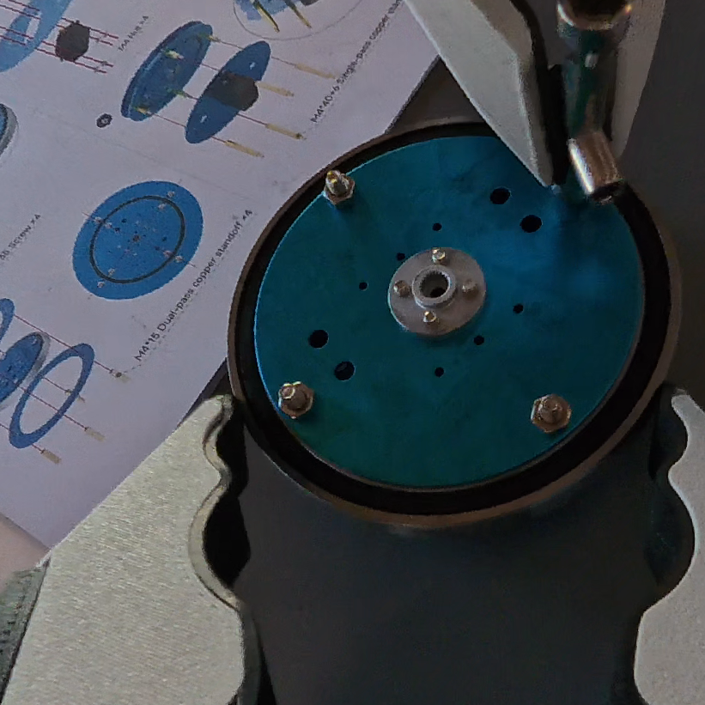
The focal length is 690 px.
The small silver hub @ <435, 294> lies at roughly 143 millimetres from the camera.
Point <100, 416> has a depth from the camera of 189 millimetres.
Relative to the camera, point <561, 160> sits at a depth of 131 millimetres.
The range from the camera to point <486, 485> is 123 millimetres.
